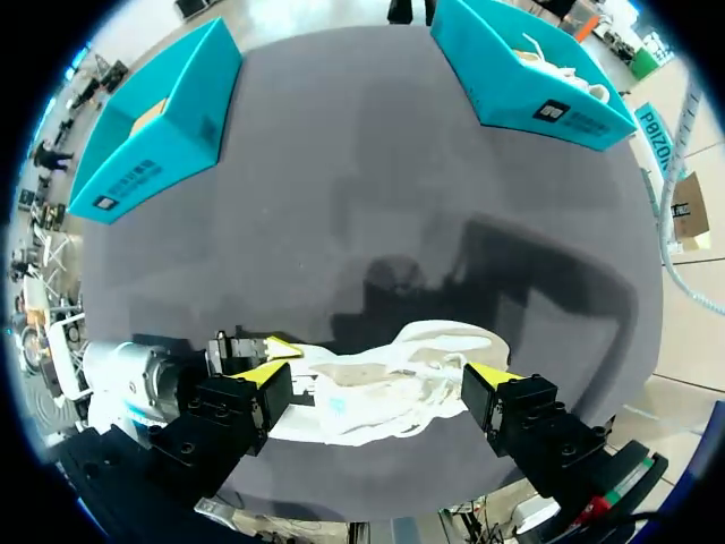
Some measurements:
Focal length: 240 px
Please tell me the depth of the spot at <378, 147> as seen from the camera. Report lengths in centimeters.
28.0 cm
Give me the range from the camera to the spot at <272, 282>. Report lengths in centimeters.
27.0 cm
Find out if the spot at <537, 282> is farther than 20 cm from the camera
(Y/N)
Y
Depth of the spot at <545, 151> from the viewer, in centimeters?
29.3 cm
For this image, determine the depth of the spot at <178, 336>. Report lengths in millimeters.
260 mm
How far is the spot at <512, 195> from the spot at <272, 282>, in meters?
0.343 m
